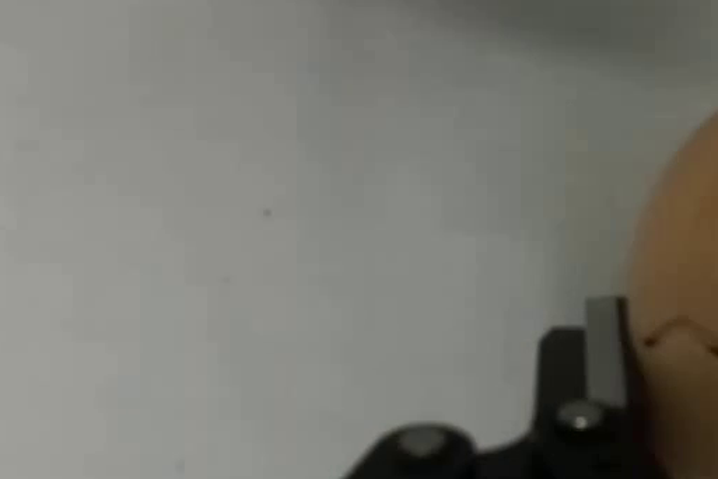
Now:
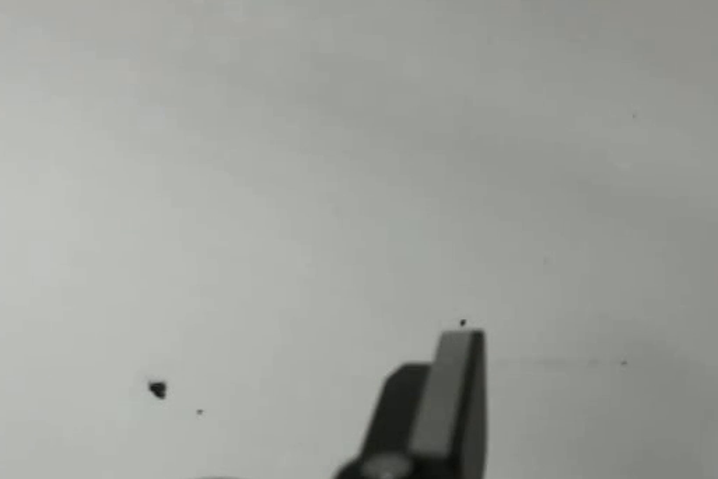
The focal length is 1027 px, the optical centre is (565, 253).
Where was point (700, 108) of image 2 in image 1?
[383, 194]
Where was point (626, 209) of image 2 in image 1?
[310, 366]
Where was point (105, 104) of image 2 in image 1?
out of view
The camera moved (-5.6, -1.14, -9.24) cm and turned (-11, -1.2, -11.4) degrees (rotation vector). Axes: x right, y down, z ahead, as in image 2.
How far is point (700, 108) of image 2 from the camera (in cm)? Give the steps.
In image 1: (383, 194)
Lens distortion: small
Corrected for the turn = (383, 194) rotated by (11, 1.2, 11.4) degrees = (435, -41)
Parallax in x = 435 - 700 = -265 px
Pixels from centre = 435 - 565 = -130 px
Depth = (focal length * move right - pixels from centre * move ahead) / parallax = (1027 * (-5.6) - (-130) * (-9.24)) / (-265) = (-5751.2 - 1201.2) / (-265) = -6952.4 / (-265) = 26.2 cm
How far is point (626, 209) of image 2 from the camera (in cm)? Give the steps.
In image 1: (310, 366)
Lens distortion: small
Corrected for the turn = (310, 366) rotated by (11, 1.2, 11.4) degrees = (335, 119)
Parallax in x = 335 - 626 = -291 px
Pixels from centre = 335 - 565 = -230 px
Depth = (focal length * move right - pixels from centre * move ahead) / parallax = (1027 * (-5.6) - (-230) * (-9.24)) / (-291) = (-5751.2 - 2125.2) / (-291) = -7876.4 / (-291) = 27.1 cm
